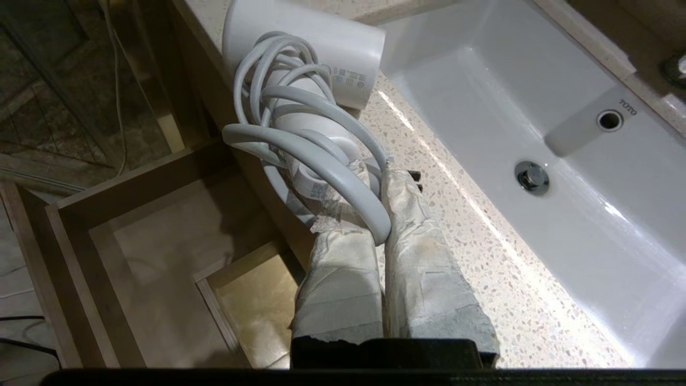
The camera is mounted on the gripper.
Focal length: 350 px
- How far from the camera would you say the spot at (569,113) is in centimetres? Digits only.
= 50.1
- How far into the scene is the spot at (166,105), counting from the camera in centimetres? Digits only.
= 79.5
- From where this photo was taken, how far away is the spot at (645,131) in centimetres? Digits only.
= 43.6
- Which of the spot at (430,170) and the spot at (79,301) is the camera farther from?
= spot at (79,301)
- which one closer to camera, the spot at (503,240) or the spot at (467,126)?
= spot at (503,240)
